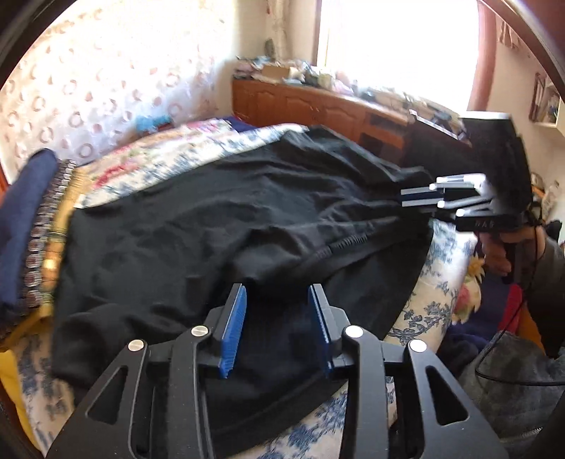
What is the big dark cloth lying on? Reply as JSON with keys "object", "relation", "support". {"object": "dark cloth", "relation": "on", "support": "floral bedspread"}
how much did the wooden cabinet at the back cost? Can't tell the cabinet's price from a photo.
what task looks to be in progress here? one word Folding
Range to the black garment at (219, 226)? approx. 23.4 cm
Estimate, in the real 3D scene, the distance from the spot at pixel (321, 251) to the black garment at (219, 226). approx. 11.3 cm
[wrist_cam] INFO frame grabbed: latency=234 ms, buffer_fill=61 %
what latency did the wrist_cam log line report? 234 ms
